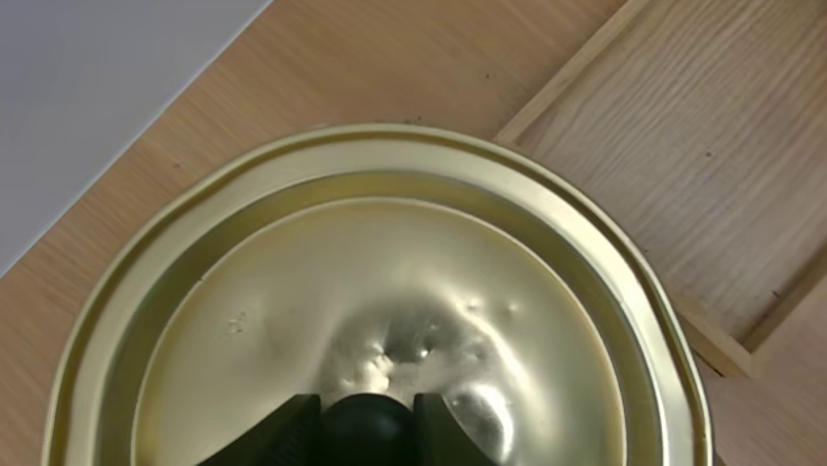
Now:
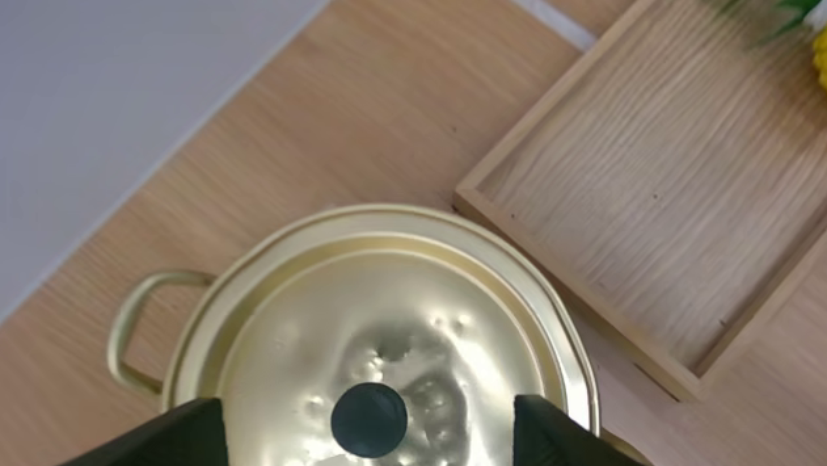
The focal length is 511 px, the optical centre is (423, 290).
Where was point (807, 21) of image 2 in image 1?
out of view
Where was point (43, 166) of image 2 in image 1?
out of view
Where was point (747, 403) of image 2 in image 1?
[795, 379]
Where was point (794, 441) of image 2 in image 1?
out of view
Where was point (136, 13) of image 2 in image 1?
out of view
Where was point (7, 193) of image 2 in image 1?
out of view
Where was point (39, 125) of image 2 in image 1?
out of view
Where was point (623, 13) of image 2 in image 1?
out of view
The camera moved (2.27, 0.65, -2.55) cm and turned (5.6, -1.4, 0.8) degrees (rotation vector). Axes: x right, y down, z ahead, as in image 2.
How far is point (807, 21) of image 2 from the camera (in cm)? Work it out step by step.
In image 1: out of view, so can't triangulate
Depth by eye: about 27.8 cm
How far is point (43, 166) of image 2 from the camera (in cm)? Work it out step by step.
In image 1: out of view, so can't triangulate
Depth by eye: about 34.8 cm
